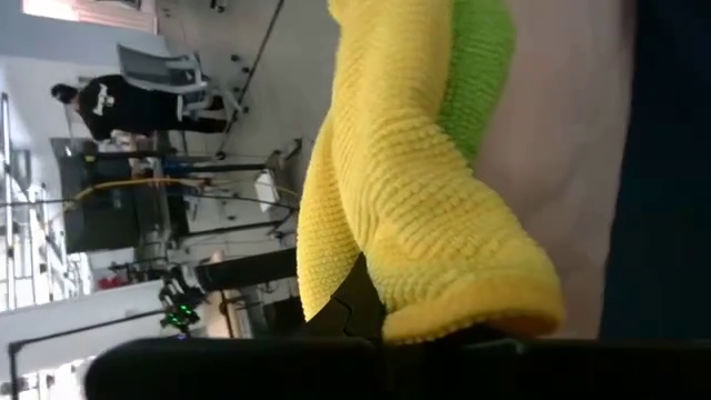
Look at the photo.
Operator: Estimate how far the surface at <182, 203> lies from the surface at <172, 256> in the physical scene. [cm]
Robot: Approx. 48.0cm.
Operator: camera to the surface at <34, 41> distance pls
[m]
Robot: Approx. 2.967m.
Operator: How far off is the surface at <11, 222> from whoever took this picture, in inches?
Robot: Approx. 108.7in.
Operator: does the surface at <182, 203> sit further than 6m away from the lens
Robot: No.
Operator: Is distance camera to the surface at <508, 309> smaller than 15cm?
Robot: Yes.
